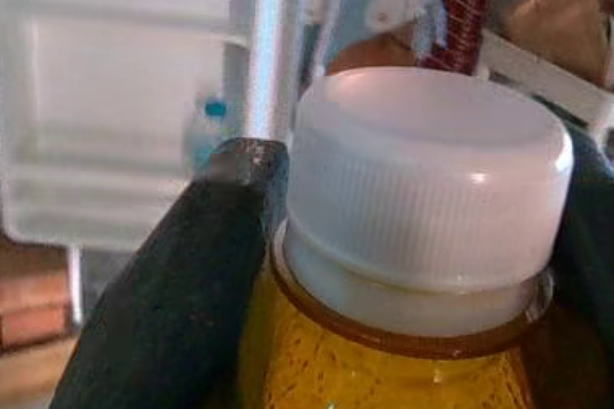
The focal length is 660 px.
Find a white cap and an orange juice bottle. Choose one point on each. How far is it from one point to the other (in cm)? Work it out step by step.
White cap: pixel (430, 175), depth ≈ 5.9 cm
Orange juice bottle: pixel (388, 401), depth ≈ 6.4 cm
Difference in the image plane ≈ 2.3 cm
Depth difference = 6.4 − 5.9 = 0.5 cm
Straight-line distance = √(difference in the image plane² + depth difference²) = √(2.3² + 0.5²) = 2.4 cm
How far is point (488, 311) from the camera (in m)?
0.064
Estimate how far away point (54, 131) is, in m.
0.968
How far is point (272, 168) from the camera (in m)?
0.083
